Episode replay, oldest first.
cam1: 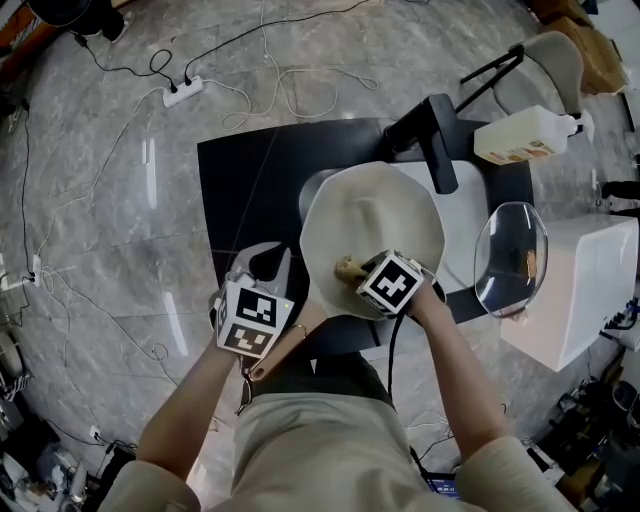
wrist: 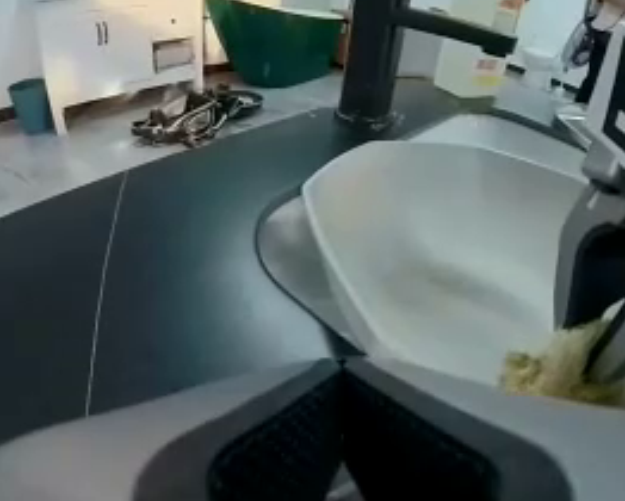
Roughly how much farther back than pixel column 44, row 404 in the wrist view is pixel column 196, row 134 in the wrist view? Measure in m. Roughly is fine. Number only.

1.63

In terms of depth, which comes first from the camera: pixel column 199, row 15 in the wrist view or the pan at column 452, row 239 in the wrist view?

pan at column 452, row 239 in the wrist view

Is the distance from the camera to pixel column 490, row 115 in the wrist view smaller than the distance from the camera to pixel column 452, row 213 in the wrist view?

No

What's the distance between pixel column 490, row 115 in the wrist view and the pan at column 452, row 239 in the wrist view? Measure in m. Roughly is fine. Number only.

0.24

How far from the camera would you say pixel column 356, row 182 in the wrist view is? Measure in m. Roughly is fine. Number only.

0.28

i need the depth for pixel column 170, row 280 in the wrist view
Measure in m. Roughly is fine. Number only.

0.19

